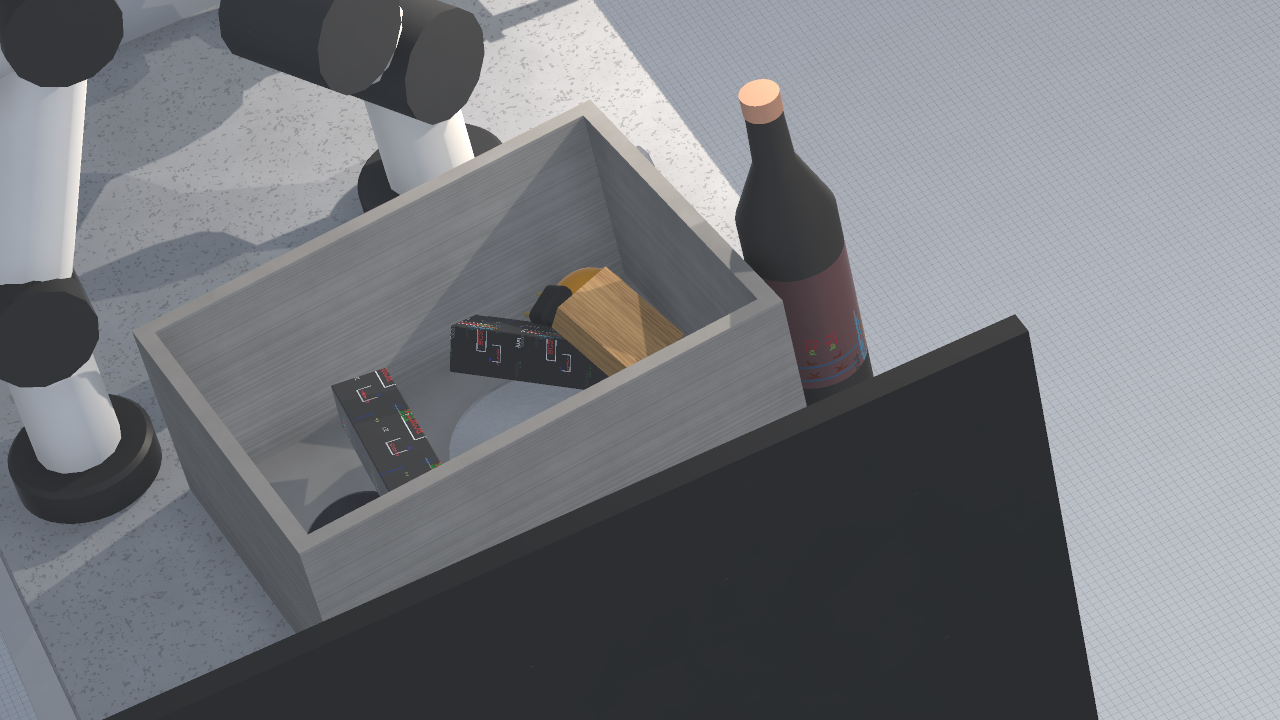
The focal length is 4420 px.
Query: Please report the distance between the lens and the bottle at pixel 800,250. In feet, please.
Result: 10.6 feet.
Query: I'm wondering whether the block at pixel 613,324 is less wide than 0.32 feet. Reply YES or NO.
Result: YES.
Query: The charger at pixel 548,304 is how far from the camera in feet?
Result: 11.1 feet.
